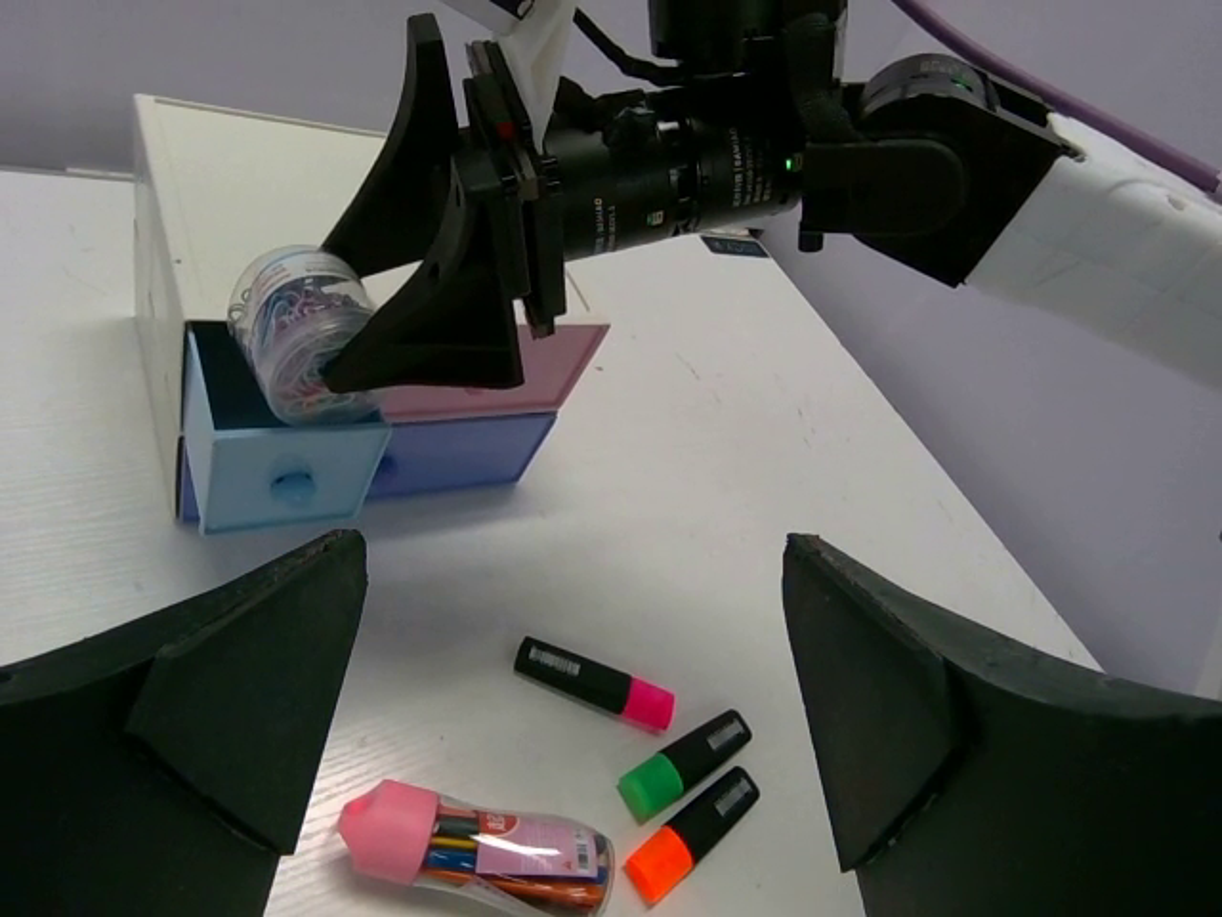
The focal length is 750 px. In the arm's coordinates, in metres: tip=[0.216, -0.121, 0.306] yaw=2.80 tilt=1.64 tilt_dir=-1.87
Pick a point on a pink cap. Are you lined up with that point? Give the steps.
Pink cap: pixel (388, 822)
Where the gripper would land if lowered vertically: (309, 904)
Error right in the picture ≈ 0.023 m
Error up in the picture ≈ 0.029 m
Picture right, in the arm's axes = (cos(yaw), sin(yaw)) = (cos(2.80), sin(2.80)) = (-0.942, 0.335)
Picture up, in the arm's axes = (-sin(yaw), cos(yaw)) = (-0.335, -0.942)
Move = error right × picture right + error up × picture up = 0.023 × (-0.942, 0.335) + 0.029 × (-0.335, -0.942) = (-0.031, -0.020) m
Target = tip + move = (0.216, -0.121) + (-0.031, -0.020) = (0.185, -0.141) m
Distance to move = √((-0.031)² + (-0.020)²) = 0.037 m
Lined up (within 0.02 m)? 0.037 ≥ 0.02, so no
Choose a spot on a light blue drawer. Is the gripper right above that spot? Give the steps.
Light blue drawer: pixel (264, 472)
Where the gripper would land if lowered vertically: (309, 904)
Error right in the picture ≈ -0.077 m
Error up in the picture ≈ 0.136 m
Picture right, in the arm's axes = (cos(yaw), sin(yaw)) = (cos(2.80), sin(2.80)) = (-0.942, 0.335)
Picture up, in the arm's axes = (-sin(yaw), cos(yaw)) = (-0.335, -0.942)
Move = error right × picture right + error up × picture up = -0.077 × (-0.942, 0.335) + 0.136 × (-0.335, -0.942) = (0.027, -0.154) m
Target = tip + move = (0.216, -0.121) + (0.027, -0.154) = (0.243, -0.275) m
Distance to move = √(0.027² + (-0.154)²) = 0.156 m
Lined up (within 0.02 m)? 0.156 ≥ 0.02, so no
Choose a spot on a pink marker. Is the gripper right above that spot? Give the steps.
Pink marker: pixel (646, 705)
Where the gripper would land if lowered vertically: (309, 904)
Error right in the picture ≈ 0.171 m
Error up in the picture ≈ 0.126 m
Picture right, in the arm's axes = (cos(yaw), sin(yaw)) = (cos(2.80), sin(2.80)) = (-0.942, 0.335)
Picture up, in the arm's axes = (-sin(yaw), cos(yaw)) = (-0.335, -0.942)
Move = error right × picture right + error up × picture up = 0.171 × (-0.942, 0.335) + 0.126 × (-0.335, -0.942) = (-0.203, -0.061) m
Target = tip + move = (0.216, -0.121) + (-0.203, -0.061) = (0.013, -0.182) m
Distance to move = √((-0.203)² + (-0.061)²) = 0.212 m
Lined up (within 0.02 m)? 0.212 ≥ 0.02, so no
